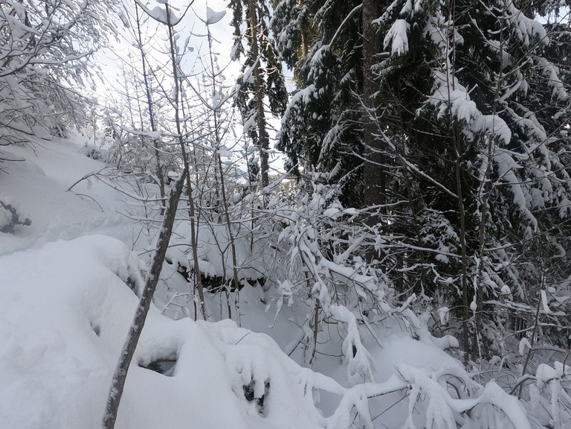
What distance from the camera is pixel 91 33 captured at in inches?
234

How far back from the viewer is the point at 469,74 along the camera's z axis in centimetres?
466

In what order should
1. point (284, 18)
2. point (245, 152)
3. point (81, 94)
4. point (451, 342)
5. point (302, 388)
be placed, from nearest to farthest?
point (302, 388) < point (451, 342) < point (245, 152) < point (81, 94) < point (284, 18)

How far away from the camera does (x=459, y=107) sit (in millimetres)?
3225

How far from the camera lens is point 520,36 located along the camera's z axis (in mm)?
4117

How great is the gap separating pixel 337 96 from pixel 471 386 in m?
4.91

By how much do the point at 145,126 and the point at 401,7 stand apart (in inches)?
270

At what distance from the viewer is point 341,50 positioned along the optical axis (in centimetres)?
609

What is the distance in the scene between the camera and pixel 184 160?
2.57 meters

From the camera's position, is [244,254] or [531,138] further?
[244,254]

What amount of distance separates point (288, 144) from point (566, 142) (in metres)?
6.31

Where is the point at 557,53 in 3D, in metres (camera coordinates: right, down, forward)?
(5.35, -3.16, 5.69)

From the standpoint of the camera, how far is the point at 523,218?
4.67m

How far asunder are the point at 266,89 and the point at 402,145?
7210 mm

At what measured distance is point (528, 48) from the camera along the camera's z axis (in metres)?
4.11

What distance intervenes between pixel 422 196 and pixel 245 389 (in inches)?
178

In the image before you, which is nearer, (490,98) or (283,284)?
(283,284)

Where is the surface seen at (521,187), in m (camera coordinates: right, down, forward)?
(4.13, -0.48, 5.07)

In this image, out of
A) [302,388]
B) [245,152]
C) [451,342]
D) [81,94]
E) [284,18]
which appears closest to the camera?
[302,388]

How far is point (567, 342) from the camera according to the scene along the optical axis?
5953mm

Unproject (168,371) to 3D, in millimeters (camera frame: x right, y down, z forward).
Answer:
(-729, 975, 1803)

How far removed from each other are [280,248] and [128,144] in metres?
5.56

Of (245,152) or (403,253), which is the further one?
(403,253)
